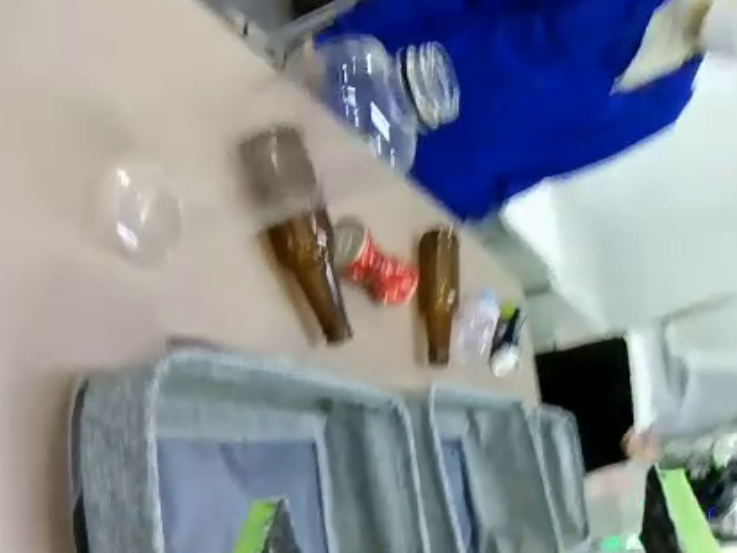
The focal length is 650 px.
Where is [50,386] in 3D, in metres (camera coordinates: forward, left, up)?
(0.334, 0.181, -0.058)

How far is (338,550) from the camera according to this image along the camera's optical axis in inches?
20.04

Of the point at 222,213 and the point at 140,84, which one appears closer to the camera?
the point at 140,84

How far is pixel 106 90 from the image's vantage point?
42.6 centimetres

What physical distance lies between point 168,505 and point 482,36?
0.881 meters

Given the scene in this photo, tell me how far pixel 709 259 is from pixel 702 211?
327mm

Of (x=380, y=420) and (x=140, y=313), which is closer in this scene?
(x=140, y=313)

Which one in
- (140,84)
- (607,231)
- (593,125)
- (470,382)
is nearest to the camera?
(140,84)

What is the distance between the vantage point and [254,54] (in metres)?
0.613

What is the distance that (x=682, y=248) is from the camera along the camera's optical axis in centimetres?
321.7

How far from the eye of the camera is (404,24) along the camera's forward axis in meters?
1.034

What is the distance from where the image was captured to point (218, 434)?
0.436 m

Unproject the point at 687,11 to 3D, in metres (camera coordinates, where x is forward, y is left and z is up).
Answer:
(0.906, -0.504, 0.444)

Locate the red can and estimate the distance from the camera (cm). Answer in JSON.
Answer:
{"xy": [373, 268], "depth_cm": 64.3}

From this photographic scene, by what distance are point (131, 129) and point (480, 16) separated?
2.393 feet

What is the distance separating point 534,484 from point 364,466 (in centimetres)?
33.3

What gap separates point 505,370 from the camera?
102.6 cm

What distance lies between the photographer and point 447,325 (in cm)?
79.1

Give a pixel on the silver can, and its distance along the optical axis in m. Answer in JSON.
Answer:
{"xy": [505, 339], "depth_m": 1.030}
